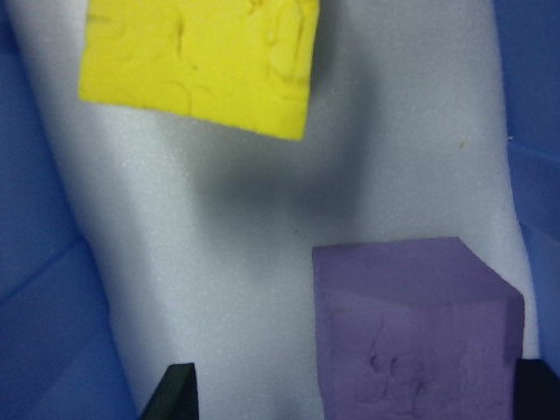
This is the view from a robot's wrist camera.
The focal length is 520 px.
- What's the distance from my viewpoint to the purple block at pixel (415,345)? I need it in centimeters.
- It's roughly 15.0 cm from the lens.
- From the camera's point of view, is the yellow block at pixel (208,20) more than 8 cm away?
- Yes.
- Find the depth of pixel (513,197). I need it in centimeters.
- It's roughly 20.1 cm from the lens.
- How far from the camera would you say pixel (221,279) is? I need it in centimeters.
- I'd estimate 21.1 cm.
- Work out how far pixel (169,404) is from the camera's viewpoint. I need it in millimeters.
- About 123 mm from the camera.
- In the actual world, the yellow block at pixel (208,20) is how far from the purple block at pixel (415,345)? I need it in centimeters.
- 10.7 cm
